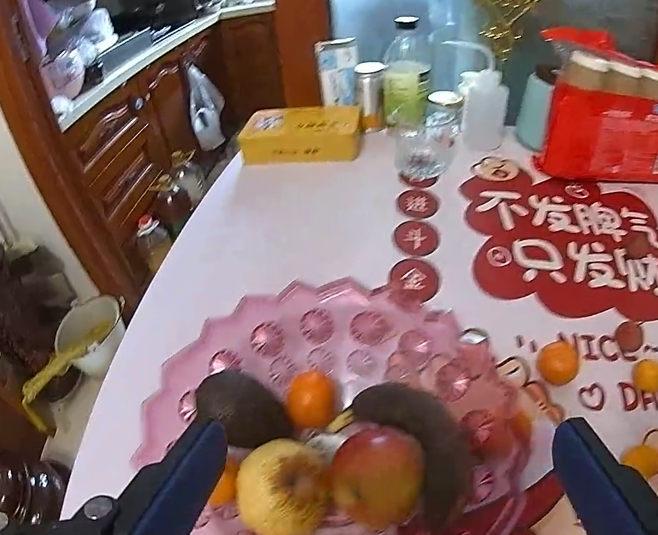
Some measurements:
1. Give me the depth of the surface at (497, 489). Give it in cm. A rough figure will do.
The surface at (497, 489) sits about 23 centimetres away.
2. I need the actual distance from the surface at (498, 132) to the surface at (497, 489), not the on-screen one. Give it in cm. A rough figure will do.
Best guess: 56 centimetres.
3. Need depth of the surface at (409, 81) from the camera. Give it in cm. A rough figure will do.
Estimated at 59 centimetres.
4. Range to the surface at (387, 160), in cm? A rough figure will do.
Around 62 centimetres.
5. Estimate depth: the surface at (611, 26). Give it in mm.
Roughly 522 millimetres.
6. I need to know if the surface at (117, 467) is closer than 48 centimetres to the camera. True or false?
true
